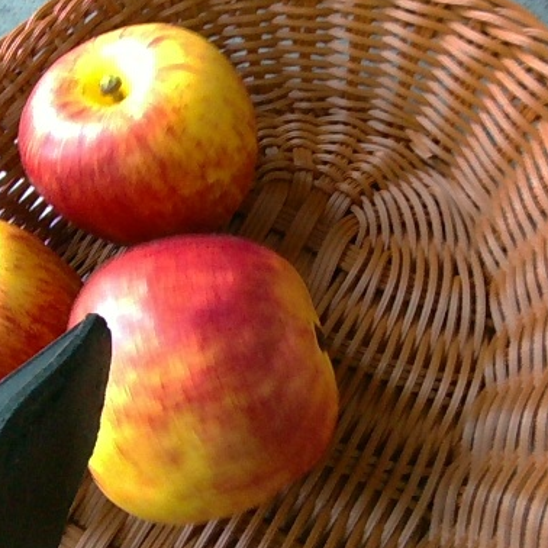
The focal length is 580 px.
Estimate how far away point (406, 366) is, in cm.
19.8
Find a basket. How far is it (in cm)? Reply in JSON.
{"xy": [460, 190], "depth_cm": 22.9}
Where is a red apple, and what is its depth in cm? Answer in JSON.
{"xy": [219, 415], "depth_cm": 12.8}
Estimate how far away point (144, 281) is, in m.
0.142
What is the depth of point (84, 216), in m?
0.179
